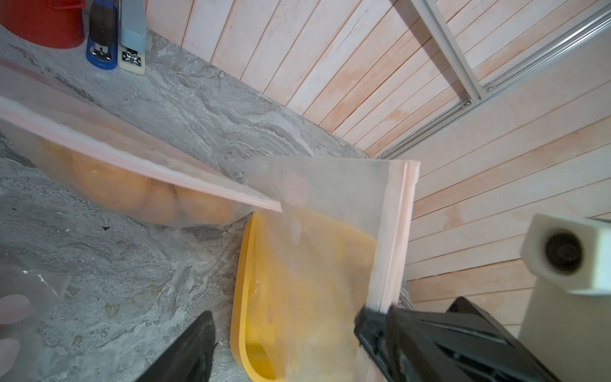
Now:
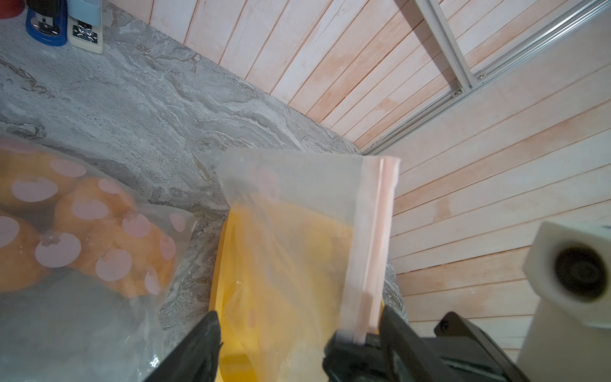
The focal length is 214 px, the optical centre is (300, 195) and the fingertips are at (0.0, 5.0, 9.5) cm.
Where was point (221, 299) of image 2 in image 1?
[246, 291]
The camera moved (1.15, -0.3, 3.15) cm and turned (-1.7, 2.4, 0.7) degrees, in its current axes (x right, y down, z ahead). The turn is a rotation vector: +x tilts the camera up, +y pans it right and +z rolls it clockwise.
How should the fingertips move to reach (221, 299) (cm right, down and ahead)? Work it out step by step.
Match in image 1: (246, 291)
Lens distortion: small
With the camera's turn undone = (246, 291) rotated by (1.7, -2.4, -0.7) degrees = (238, 285)
Shift in x = 238 - 221 = 17 px
Pixels from centre = 238 - 300 = -62 px
Depth = (focal length · move right - pixels from centre · move ahead) / shift = (214 · 1.15 - (-62) · 3.15) / 17 = (246.1 - (-195.3)) / 17 = 441.4 / 17 = 26.0 cm
Right of the camera ≈ -9.5 cm
Down from the camera ≈ 11.7 cm
From the fingertips = (right, down, depth) - fingertips = (-9.5, 11.7, 26.0) - (0.0, 5.0, 9.5) = (-9.5, 6.7, 16.5) cm
Is that point where the fingertips would close? no
